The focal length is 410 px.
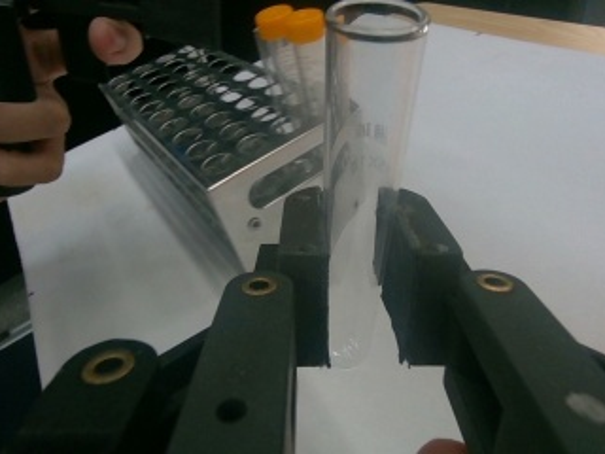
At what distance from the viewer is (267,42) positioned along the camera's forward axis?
0.232 meters

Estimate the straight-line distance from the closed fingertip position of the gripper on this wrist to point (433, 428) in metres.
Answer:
0.111

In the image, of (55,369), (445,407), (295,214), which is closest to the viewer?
(295,214)

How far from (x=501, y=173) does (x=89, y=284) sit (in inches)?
11.79

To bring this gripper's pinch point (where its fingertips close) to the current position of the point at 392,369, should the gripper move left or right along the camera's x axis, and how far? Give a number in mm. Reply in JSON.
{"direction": "right", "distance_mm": 29}

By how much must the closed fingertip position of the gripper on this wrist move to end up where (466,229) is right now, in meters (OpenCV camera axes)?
(0.086, -0.005, 0.137)

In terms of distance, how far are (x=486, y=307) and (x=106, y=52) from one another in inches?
6.97

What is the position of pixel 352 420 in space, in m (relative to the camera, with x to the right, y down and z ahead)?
(0.023, 0.088, 0.186)

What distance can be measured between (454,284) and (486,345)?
0.017 metres

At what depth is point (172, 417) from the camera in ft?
0.203

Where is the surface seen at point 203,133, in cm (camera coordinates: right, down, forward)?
(-6.1, -5.8, 25.8)

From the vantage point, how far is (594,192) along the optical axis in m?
0.244

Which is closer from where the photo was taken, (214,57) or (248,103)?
(248,103)

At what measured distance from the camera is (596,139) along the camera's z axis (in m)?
0.277

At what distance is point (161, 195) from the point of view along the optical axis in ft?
1.173

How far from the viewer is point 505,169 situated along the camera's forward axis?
0.911 feet

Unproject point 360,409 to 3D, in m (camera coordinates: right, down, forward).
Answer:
(0.027, 0.084, 0.188)

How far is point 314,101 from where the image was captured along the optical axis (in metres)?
0.240

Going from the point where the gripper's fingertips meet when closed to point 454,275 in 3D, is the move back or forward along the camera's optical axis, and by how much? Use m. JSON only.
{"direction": "back", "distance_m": 0.036}

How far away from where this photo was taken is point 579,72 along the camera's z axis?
0.340 meters

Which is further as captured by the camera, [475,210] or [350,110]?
[475,210]

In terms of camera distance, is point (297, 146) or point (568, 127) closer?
point (297, 146)

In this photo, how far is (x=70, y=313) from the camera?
11.12 inches

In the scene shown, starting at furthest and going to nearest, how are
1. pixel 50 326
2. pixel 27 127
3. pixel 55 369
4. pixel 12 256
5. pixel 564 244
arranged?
1. pixel 12 256
2. pixel 50 326
3. pixel 55 369
4. pixel 564 244
5. pixel 27 127

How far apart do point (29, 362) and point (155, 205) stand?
0.499 ft

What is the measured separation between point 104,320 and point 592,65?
437 mm

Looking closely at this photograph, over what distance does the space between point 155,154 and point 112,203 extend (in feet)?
0.275
